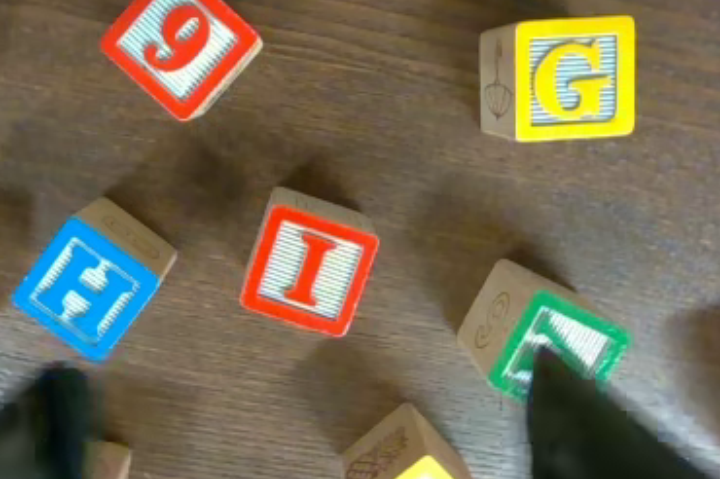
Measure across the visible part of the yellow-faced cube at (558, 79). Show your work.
True size ~ 3.0 cm
Edges: (558, 20), (558, 139)
Size in the image = 139 - 20 = 119 px
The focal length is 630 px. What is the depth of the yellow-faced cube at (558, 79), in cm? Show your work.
Depth = focal length * true size / size in the image = 630 * 3.0 / 119 = 15.9 cm
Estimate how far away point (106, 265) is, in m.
0.169
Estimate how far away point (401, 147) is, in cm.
19.7
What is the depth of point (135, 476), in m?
0.209
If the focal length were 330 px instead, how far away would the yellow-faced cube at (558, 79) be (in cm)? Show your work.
Depth = focal length * true size / size in the image = 330 * 3.0 / 119 = 8.3 cm
